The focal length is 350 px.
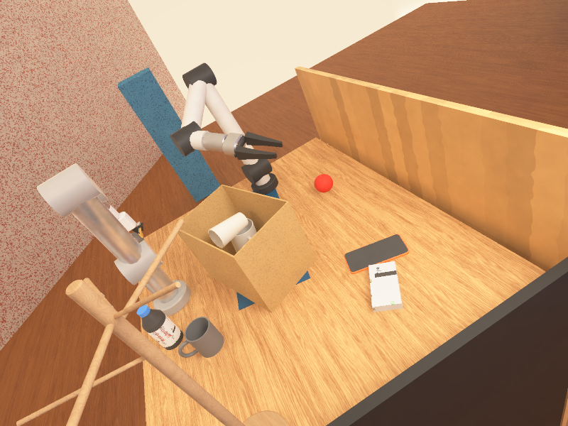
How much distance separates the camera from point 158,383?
2.879ft

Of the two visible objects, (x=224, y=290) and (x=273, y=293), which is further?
(x=224, y=290)

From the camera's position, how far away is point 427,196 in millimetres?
1020

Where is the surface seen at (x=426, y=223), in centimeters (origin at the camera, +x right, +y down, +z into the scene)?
(38.6, 2.8, 93.9)

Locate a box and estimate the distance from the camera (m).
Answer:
(385, 287), 0.811 m

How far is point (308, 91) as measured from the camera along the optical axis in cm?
141.7

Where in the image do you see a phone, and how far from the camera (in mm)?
(376, 253), 914 mm

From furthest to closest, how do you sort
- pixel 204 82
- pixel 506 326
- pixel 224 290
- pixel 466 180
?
pixel 204 82, pixel 224 290, pixel 466 180, pixel 506 326

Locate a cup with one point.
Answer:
(228,229)

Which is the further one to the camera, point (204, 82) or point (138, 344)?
point (204, 82)

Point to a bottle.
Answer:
[160, 327]

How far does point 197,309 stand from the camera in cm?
102.4

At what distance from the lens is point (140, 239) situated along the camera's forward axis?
129.6 cm

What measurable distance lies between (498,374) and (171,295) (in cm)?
84.2

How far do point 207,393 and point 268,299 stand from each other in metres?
0.368

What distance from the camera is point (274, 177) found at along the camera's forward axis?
1.367 metres

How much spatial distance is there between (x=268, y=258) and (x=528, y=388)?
659 mm

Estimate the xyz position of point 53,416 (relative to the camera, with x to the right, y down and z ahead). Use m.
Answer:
(-1.414, 1.248, 2.128)

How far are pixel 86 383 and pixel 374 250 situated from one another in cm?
73.5

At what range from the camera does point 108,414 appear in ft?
6.508

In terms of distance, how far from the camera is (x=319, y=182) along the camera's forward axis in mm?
1189
